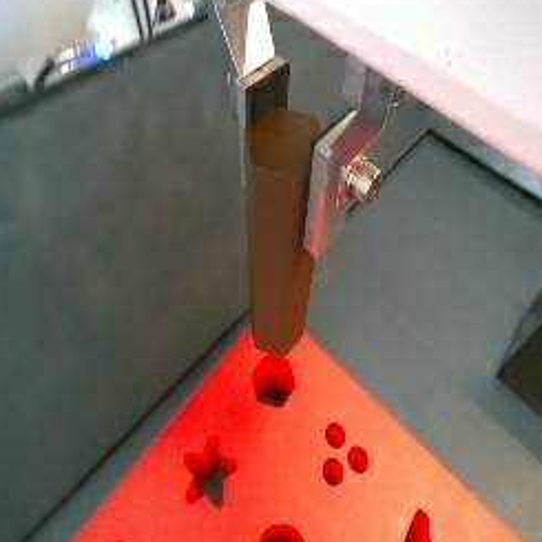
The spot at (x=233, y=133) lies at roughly 35.2 cm from the camera.
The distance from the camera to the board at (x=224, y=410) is 26.8 cm.
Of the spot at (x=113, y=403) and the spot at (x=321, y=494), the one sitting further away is the spot at (x=113, y=403).
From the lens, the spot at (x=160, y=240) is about 31.5 cm away.
